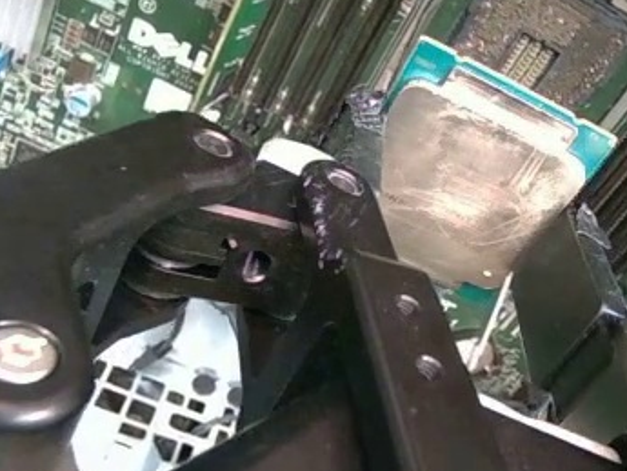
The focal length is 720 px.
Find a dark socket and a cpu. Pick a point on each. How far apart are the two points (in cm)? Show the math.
Dark socket: pixel (564, 26), depth: about 21.8 cm
Cpu: pixel (473, 186), depth: about 14.5 cm
Offset across the image: about 6.3 cm
Depth offset = 21.8 - 14.5 = 7.3 cm
Distance = sqrt(offset across the image^2 + depth offset^2) = sqrt(6.3^2 + 7.3^2) = 9.6 cm
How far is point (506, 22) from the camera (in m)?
0.217
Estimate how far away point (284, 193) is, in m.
0.114
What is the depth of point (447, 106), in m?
0.136
